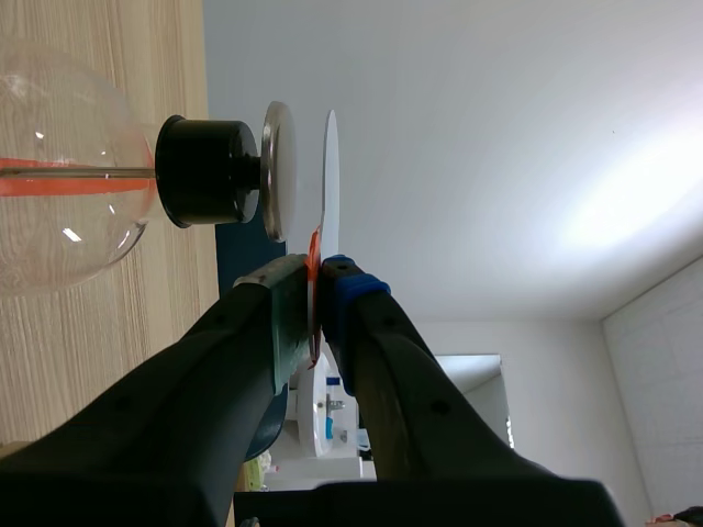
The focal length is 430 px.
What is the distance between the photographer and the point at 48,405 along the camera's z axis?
0.816 ft

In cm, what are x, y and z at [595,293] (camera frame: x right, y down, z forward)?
(135.3, 18.8, 242.2)

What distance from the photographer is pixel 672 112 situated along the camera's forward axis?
1.281m

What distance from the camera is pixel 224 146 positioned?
0.142 meters

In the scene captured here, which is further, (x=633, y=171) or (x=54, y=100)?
(x=633, y=171)

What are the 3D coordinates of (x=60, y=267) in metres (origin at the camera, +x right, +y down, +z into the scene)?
(-0.101, 0.002, 0.144)

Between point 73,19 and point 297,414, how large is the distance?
7.347 ft

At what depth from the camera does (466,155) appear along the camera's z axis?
1449mm

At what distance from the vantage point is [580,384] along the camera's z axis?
2639 millimetres

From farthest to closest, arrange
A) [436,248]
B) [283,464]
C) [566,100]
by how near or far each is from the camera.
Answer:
[283,464] → [436,248] → [566,100]

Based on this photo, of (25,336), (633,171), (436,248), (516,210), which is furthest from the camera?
(436,248)

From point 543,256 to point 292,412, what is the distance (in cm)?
152.5

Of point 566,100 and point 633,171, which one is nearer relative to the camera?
point 566,100

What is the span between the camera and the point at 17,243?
134mm

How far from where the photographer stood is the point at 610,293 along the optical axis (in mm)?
2420

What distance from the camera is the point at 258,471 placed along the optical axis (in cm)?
198.3

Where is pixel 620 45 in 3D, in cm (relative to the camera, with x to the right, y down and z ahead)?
(67.9, -55.8, 109.7)

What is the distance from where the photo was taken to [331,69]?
45.45 inches

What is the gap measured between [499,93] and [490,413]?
217.6 cm

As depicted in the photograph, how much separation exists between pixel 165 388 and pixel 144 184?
0.099m

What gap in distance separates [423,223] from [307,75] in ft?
2.754

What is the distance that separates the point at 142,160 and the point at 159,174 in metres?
0.011

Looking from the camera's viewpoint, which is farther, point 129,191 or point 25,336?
point 25,336
